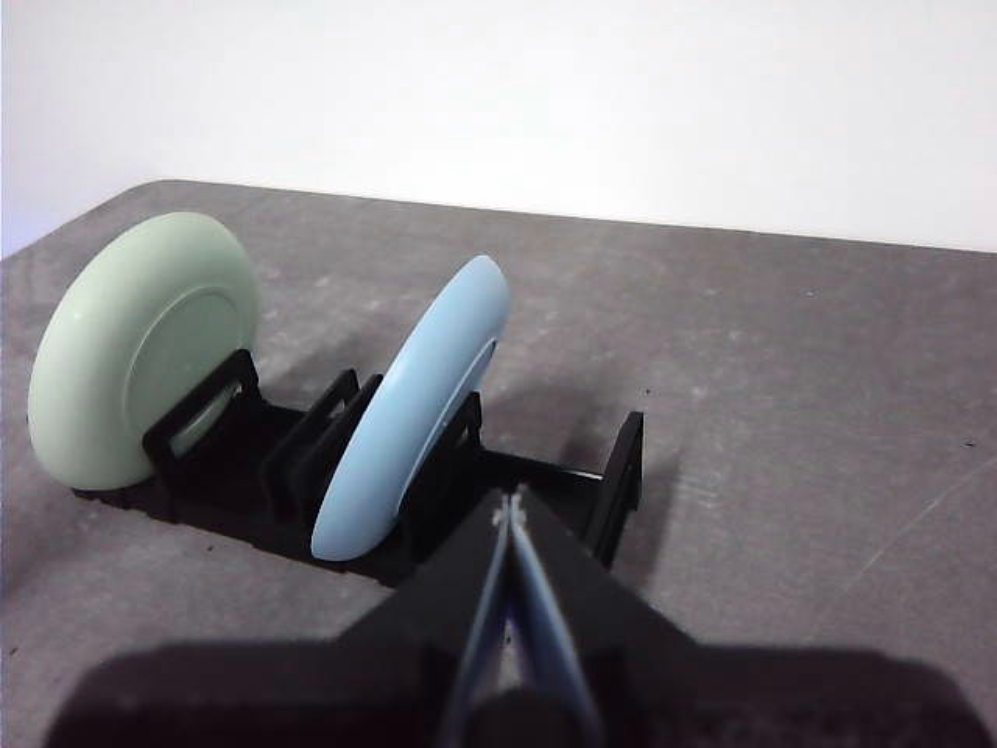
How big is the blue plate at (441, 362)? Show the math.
Real span: about 17.9 cm
Opposite edges: (324, 558), (498, 268)
Span in pixels = sqrt((498 - 324)^2 + (558 - 268)^2) = 338 px
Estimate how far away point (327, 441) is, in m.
0.436
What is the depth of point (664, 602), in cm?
41.8
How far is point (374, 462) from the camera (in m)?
0.330
